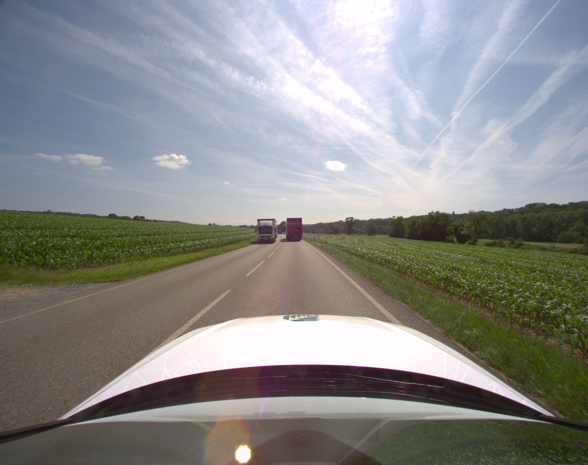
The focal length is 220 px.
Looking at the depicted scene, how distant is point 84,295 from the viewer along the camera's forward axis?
229 inches

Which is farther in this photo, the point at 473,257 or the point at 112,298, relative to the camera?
the point at 473,257

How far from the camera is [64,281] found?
24.1 ft

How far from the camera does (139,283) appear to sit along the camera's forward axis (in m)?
6.94

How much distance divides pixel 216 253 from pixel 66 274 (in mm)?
8398

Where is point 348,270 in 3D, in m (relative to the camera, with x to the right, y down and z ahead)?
(1.99, 1.52, 8.69)

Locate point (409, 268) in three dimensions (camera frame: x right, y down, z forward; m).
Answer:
(5.92, 1.96, 11.66)

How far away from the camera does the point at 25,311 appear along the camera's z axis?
462 centimetres

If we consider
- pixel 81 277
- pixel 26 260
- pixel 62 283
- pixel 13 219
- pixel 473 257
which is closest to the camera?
pixel 62 283

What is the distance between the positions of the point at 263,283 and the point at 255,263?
14.7 feet

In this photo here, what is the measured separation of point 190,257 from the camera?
1295 centimetres

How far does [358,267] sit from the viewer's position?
29.3ft

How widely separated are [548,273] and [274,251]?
1612cm

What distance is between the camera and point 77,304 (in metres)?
5.04

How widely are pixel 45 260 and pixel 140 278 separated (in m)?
5.91

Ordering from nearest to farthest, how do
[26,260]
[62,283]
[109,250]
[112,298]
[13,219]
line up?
1. [112,298]
2. [62,283]
3. [26,260]
4. [109,250]
5. [13,219]

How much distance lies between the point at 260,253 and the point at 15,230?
19905mm

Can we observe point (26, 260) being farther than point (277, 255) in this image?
No

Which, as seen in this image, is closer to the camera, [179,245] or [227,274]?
[227,274]

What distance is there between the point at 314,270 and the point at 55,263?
1177 centimetres

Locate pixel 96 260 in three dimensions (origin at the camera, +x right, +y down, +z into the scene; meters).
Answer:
(-9.22, 1.30, 10.06)

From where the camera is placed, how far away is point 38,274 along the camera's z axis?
7468 millimetres

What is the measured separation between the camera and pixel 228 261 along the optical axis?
1218cm
